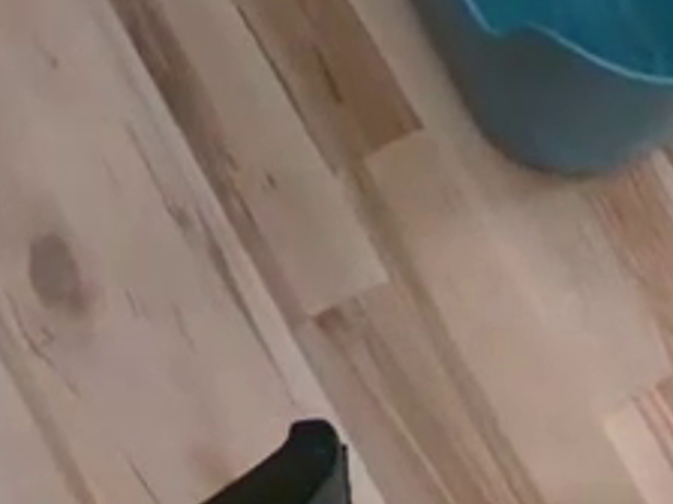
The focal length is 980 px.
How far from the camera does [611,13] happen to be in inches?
16.64

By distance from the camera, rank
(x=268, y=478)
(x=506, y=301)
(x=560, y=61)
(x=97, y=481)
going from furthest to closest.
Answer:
(x=506, y=301) > (x=97, y=481) > (x=560, y=61) > (x=268, y=478)

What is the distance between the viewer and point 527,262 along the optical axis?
38.8 centimetres

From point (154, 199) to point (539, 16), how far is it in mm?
180

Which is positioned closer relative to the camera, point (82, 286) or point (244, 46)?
point (82, 286)

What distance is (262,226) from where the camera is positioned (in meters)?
0.385

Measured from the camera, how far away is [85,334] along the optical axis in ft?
1.208

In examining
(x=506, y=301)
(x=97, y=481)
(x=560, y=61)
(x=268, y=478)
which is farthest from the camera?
(x=506, y=301)

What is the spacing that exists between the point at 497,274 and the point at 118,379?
14.9 cm

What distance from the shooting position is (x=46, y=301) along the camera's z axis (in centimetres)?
37.1

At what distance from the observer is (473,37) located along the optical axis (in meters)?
0.346

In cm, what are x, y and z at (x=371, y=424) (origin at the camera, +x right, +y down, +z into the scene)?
(1.4, 6.5, 36.5)

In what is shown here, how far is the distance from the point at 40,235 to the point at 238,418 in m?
0.101

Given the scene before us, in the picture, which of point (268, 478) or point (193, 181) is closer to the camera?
point (268, 478)

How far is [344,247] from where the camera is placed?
0.385m

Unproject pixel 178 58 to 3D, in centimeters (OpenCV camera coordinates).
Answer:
(-6.1, -7.7, 40.4)

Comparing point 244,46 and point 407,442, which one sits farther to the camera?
point 244,46

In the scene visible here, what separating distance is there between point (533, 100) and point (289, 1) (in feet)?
0.417

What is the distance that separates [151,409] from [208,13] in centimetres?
16.3

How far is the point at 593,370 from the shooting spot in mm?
377

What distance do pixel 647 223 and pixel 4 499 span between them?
26.8 centimetres

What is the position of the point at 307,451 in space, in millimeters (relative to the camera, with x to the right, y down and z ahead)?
(-3, 19, 95)

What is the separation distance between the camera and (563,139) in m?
0.358
